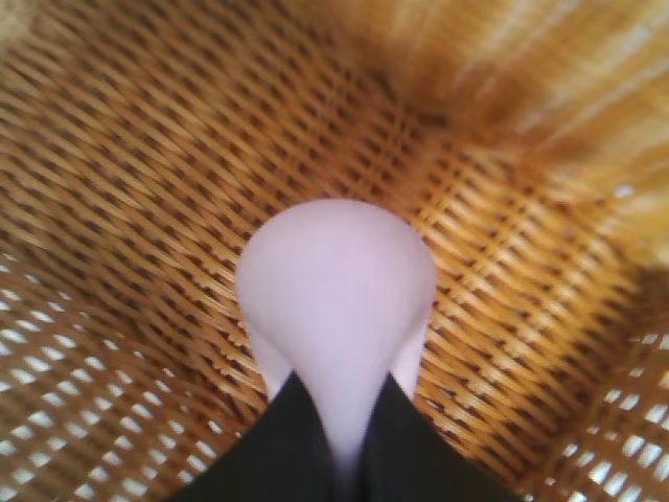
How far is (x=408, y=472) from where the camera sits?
7.1 centimetres

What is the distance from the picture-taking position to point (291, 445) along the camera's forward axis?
0.077 metres

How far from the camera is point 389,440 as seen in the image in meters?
0.079

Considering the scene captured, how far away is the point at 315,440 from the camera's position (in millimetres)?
79

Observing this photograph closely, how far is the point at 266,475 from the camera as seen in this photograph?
0.226ft

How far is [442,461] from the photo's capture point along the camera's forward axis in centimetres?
7.4

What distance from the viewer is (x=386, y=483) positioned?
0.222 ft

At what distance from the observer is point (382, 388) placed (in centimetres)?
9.5
